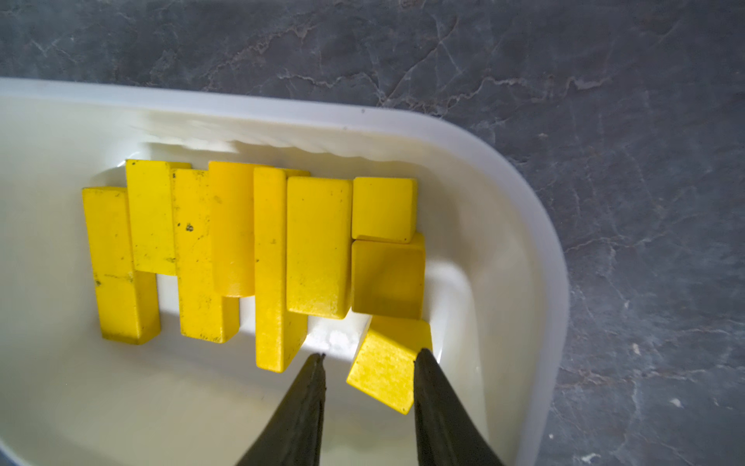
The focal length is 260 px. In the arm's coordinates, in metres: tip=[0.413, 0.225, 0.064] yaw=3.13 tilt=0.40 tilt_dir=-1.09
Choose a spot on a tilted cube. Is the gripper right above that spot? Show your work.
Tilted cube: at (383, 378)
Where the gripper would land: (375, 348)
Error right in the picture ≈ 0.003 m
Error up in the picture ≈ -0.012 m
Picture right, in the arm's axes = (cos(yaw), sin(yaw)) = (cos(3.13), sin(3.13)) = (-1.000, 0.012)
Picture up, in the arm's axes = (-sin(yaw), cos(yaw)) = (-0.012, -1.000)
Move = error right · picture right + error up · picture up = 0.003 · (-1.000, 0.012) + (-0.012) · (-0.012, -1.000) = (-0.003, 0.012) m
Target = tip + move = (0.413, 0.225) + (-0.003, 0.012) = (0.410, 0.237) m
Length of the move = √((-0.003)² + 0.012²) = 0.012 m
Lined up (within 0.02 m)? 0.012 < 0.02, so yes
